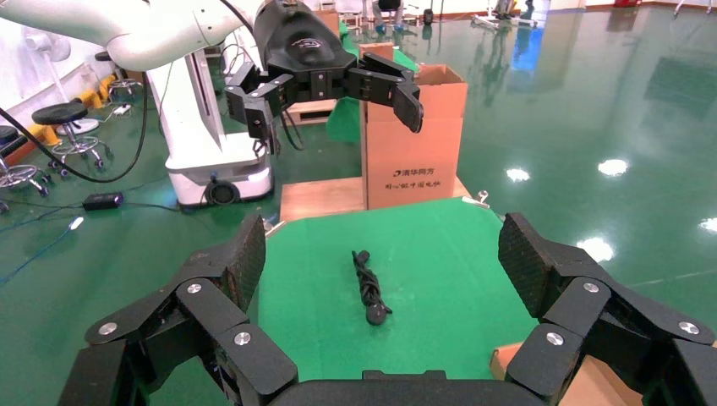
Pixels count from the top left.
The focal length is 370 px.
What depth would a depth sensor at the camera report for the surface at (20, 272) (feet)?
Roughly 6.5 ft.
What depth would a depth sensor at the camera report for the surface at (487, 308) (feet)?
Roughly 2.3 ft.
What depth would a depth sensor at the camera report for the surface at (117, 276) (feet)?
Roughly 6.4 ft.
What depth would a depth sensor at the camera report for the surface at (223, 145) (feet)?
Roughly 7.9 ft.
